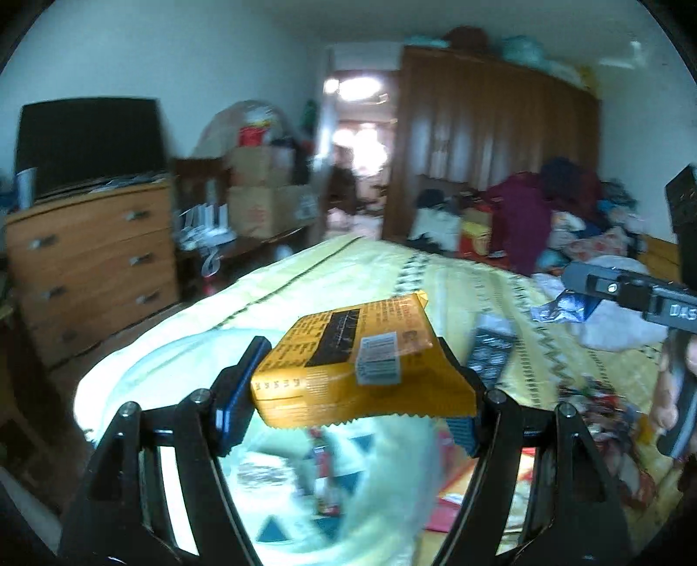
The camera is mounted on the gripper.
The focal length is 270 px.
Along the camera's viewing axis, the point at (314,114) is 238 cm out.
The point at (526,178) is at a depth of 152 cm.
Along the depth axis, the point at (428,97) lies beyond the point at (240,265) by 35 cm.
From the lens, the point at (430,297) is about 86 cm away.
